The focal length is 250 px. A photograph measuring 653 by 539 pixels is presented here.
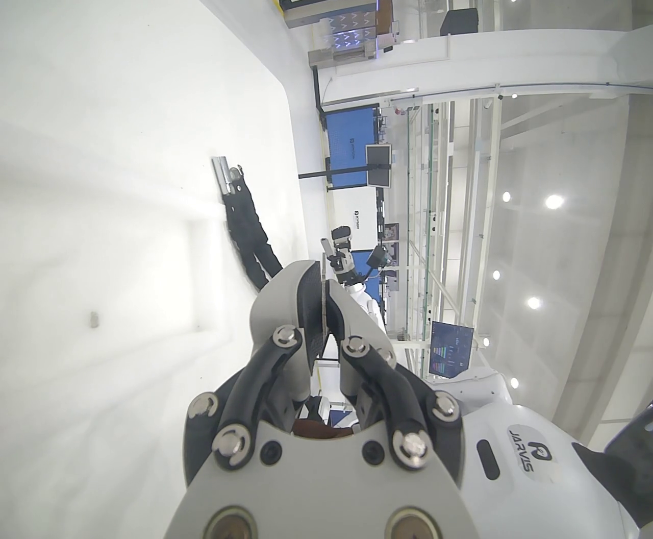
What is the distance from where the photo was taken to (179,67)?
27.2 cm

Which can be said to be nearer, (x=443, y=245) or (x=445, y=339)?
(x=445, y=339)

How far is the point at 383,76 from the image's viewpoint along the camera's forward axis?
10.610ft

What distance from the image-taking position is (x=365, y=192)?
159.74 inches

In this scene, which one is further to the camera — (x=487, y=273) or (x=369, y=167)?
(x=487, y=273)

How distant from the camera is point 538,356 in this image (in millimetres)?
3747

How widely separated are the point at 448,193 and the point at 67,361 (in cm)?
543.3

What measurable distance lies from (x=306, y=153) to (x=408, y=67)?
178.3 centimetres

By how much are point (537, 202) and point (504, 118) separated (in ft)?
4.991

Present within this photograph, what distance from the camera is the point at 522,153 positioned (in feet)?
12.198

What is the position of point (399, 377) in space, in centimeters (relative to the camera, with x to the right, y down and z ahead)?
(2.5, 3.2, 7.7)

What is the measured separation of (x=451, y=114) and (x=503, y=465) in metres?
5.228

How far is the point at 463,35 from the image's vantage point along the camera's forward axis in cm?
280.2

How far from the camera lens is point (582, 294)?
3.106 metres

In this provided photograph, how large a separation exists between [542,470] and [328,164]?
429.0 cm

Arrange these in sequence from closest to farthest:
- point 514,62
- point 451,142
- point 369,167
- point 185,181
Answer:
1. point 185,181
2. point 369,167
3. point 514,62
4. point 451,142

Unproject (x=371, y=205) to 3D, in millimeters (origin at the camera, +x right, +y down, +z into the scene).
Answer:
(853, -1209, 4073)

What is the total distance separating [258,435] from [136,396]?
0.708 feet

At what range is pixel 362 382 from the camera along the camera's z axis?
8.3cm

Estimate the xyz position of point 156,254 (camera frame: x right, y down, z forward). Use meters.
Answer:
(-0.161, -0.023, 0.234)

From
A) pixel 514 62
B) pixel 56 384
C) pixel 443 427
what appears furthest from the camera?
pixel 514 62

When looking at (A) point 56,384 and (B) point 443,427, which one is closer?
(B) point 443,427

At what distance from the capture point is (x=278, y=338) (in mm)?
89
